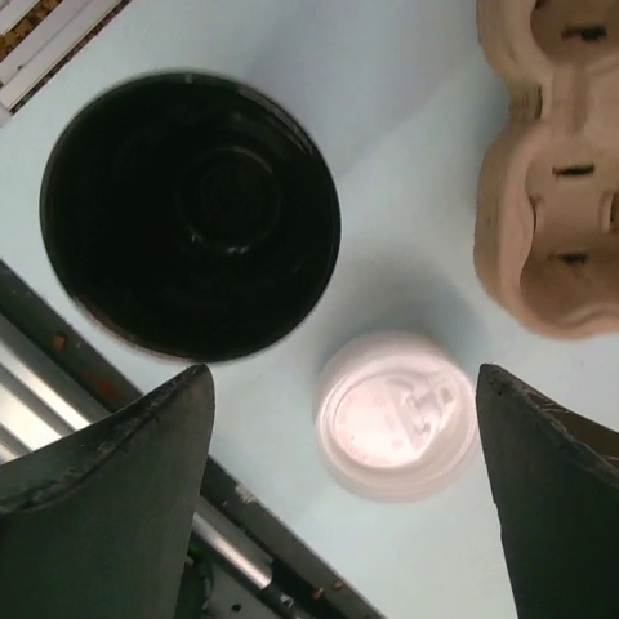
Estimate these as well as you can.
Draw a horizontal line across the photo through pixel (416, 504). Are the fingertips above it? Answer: yes
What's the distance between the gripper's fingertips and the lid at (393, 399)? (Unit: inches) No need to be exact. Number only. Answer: 6
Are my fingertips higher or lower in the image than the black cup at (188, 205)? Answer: lower
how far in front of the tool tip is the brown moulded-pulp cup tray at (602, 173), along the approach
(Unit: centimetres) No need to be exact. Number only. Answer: 15
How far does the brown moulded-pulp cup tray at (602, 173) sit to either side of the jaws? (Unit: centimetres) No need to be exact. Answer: 13 right
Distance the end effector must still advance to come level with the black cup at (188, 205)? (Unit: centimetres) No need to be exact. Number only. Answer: 12
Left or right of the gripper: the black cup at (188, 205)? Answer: left
